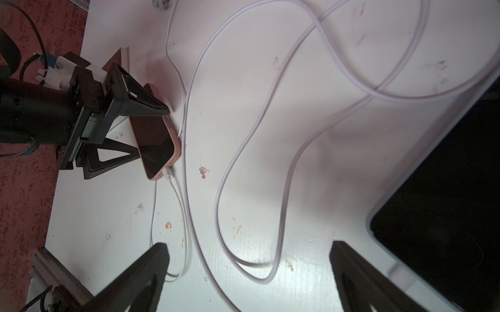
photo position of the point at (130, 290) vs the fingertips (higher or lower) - Lower
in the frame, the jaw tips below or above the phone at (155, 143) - Below
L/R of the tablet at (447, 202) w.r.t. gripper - Right
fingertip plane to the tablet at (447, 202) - 26 mm
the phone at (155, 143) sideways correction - Left by 145 mm
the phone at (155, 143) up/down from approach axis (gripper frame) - Down by 21 mm
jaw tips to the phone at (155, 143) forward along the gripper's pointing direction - 189 mm
